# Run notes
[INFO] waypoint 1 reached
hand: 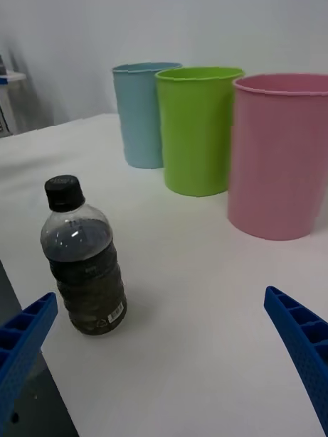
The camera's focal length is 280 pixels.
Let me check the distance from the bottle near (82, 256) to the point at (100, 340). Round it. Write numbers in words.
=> five inches
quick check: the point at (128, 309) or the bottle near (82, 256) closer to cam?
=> the bottle near (82, 256)
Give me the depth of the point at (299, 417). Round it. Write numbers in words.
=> ten inches
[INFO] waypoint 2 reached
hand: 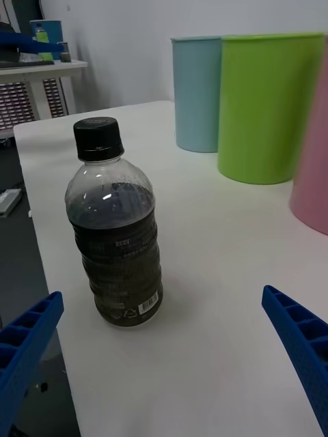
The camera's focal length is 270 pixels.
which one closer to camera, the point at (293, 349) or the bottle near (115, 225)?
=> the point at (293, 349)
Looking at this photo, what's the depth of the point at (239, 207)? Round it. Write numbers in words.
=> sixteen inches
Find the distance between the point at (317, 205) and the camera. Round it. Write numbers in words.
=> fourteen inches
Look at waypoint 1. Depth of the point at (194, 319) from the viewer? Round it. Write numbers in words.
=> thirteen inches
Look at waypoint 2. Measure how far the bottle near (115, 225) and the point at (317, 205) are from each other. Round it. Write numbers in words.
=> eleven inches
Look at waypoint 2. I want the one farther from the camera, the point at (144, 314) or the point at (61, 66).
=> the point at (61, 66)
